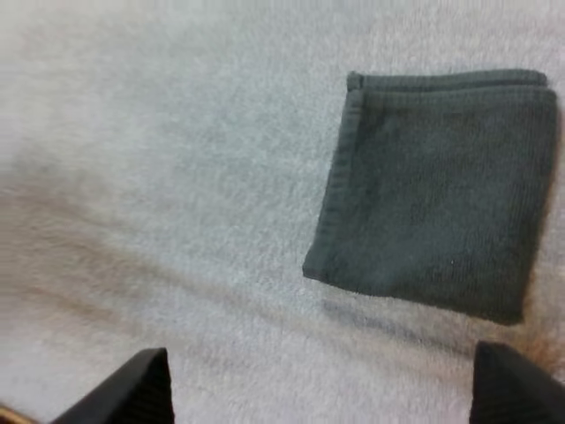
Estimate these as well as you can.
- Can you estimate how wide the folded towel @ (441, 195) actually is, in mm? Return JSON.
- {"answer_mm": 147}
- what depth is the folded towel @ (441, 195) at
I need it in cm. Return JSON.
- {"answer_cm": 36.6}
